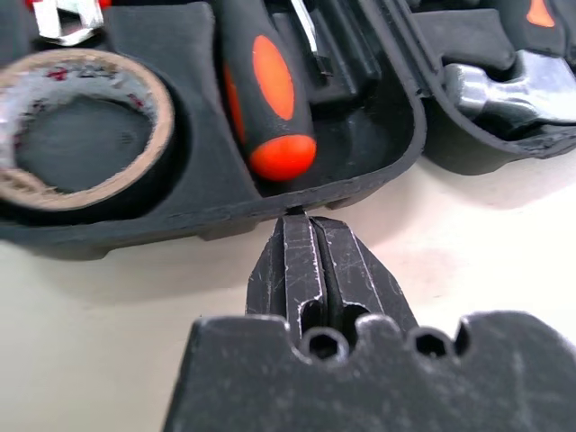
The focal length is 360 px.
Along the camera's viewing axis, the point at [115, 350] is 10.2cm out.
Along the camera's viewing axis, the point at [85, 121] is 11.4cm out.
Along the camera's viewing axis, the point at [276, 267] is 7.5cm out.
Along the camera's viewing axis, the point at [103, 195] is 9.4cm out.
Along the camera's viewing axis, the point at [16, 277] is 10.4cm out.
